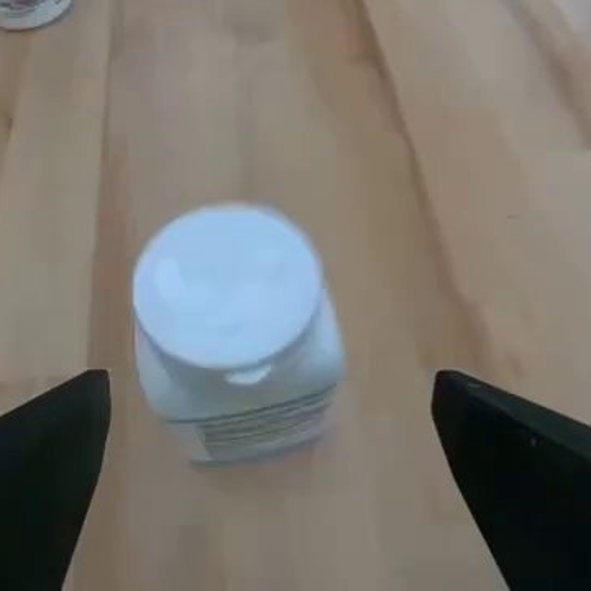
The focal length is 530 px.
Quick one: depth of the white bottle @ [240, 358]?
10.0 centimeters
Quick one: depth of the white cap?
10.9 centimeters
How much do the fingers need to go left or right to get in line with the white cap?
1.0 centimeters to the left
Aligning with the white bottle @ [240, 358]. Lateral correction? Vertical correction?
0.8 centimeters to the left, then 1.0 centimeters up
